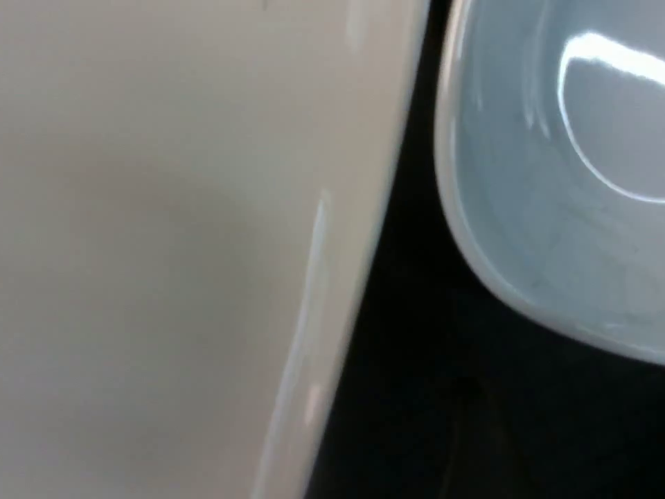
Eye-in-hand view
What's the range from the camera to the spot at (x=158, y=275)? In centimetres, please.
Around 14.7 centimeters
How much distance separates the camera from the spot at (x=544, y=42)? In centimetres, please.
Around 13.6 centimeters
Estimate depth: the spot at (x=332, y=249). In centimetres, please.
Around 14.6 centimeters
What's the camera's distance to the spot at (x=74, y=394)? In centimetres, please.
Around 15.4 centimeters
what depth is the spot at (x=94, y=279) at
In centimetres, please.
Around 14.6 centimeters
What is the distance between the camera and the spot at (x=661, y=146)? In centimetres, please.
Around 14.6 centimeters
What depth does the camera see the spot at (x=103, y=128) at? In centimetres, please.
Around 13.5 centimeters
